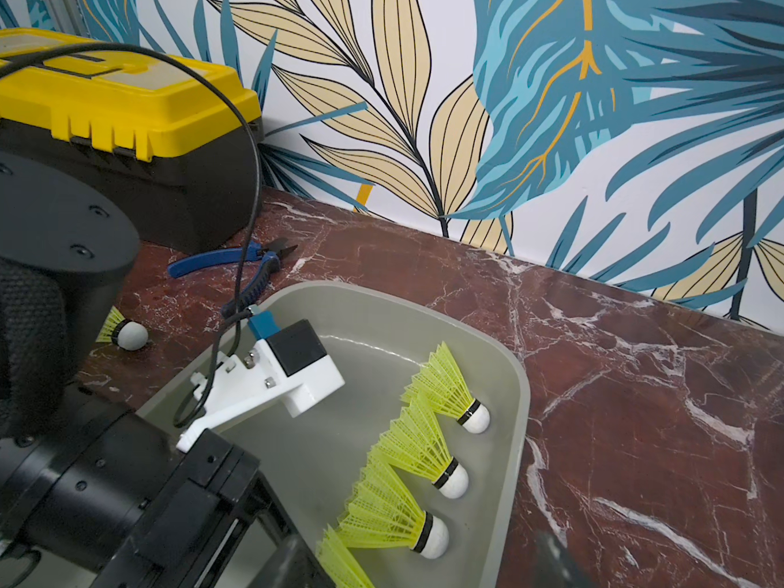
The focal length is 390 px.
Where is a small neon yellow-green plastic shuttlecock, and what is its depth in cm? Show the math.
Position in the image: (383, 520)
Opposite edges: (351, 495), (448, 541)
Size in pixels = √((448 − 351)² + (541 − 495)²) = 107 px
Actual size ≈ 7.6 cm
Distance from the camera = focal length × actual size / size in pixels = 390 × 7.6 / 107 = 27.7 cm
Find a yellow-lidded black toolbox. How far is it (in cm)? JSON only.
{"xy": [106, 114], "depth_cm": 39.6}
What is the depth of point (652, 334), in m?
0.493
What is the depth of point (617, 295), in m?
0.548
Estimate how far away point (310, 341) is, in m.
0.234
